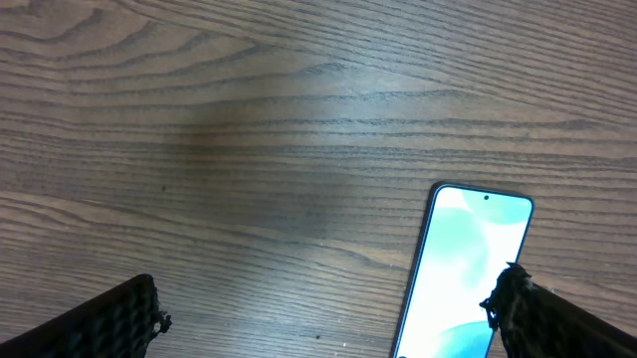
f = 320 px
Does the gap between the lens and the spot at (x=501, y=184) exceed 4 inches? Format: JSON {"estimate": true}
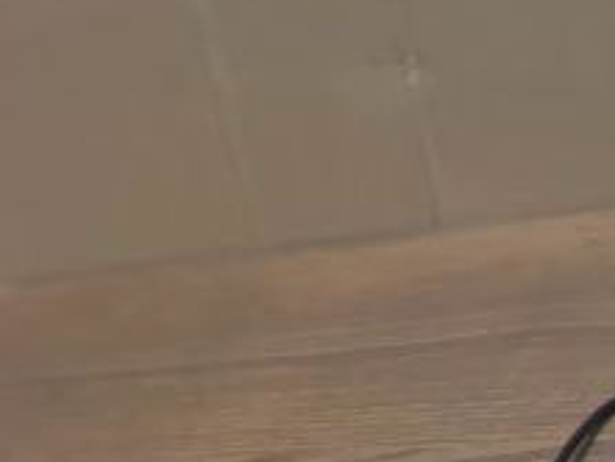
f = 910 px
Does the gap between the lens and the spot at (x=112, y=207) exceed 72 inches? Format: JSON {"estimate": false}
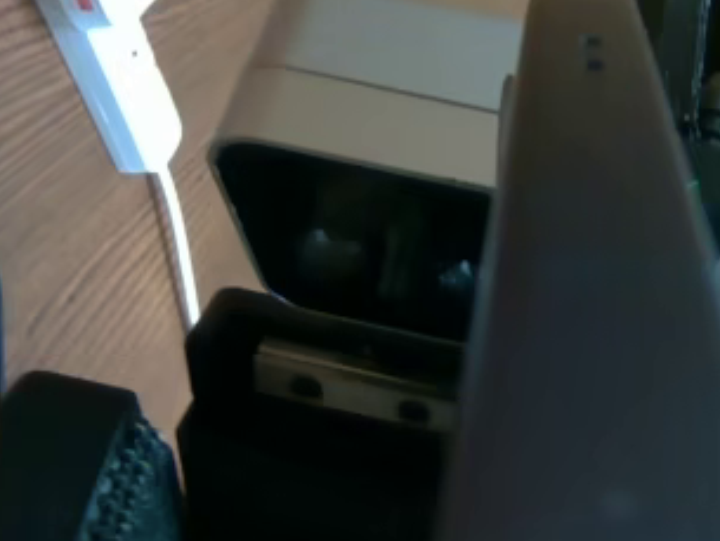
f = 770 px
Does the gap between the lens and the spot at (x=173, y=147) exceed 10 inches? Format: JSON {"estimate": true}
